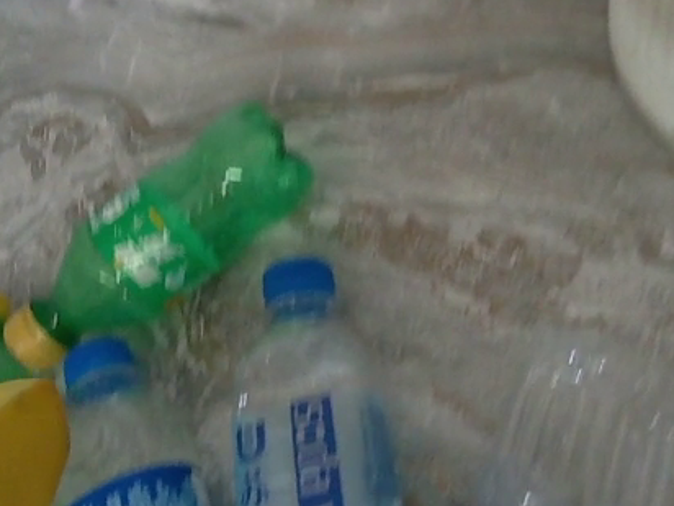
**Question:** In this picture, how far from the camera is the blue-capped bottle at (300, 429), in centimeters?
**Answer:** 23.1 centimeters

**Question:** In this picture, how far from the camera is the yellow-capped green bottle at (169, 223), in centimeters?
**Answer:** 28.6 centimeters

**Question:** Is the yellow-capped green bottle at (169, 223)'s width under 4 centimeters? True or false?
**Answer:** false

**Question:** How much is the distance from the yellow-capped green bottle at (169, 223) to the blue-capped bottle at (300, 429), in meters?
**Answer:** 0.111 meters

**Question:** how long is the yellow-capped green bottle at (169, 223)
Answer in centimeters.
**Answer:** 13.8 centimeters

